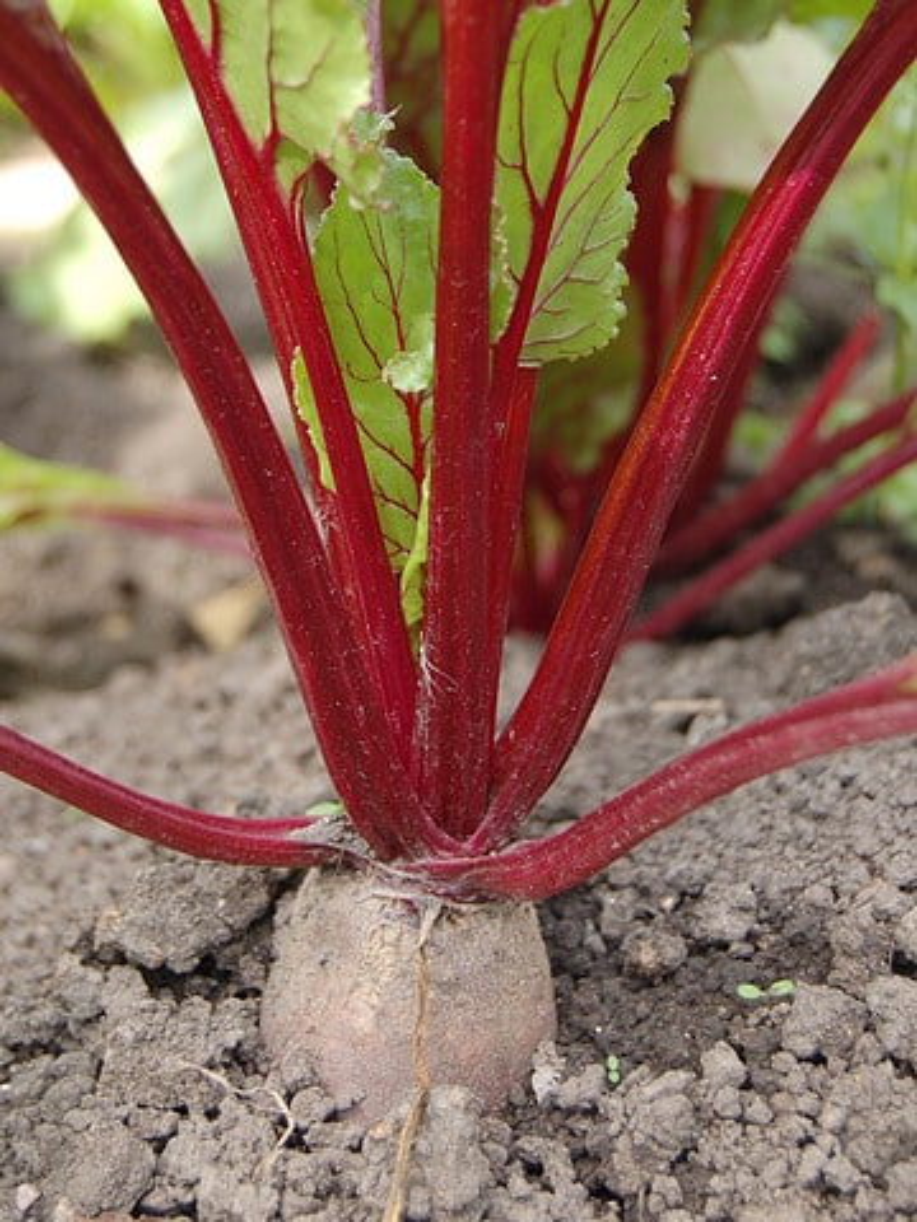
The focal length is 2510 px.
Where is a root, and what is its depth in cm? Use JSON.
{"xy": [253, 1095], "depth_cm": 56.0}
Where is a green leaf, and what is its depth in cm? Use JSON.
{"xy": [385, 347], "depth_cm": 55.2}
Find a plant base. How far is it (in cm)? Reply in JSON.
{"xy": [406, 994], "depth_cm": 55.8}
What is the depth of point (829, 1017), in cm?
55.1
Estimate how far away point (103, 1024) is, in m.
0.58
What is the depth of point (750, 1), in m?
0.67
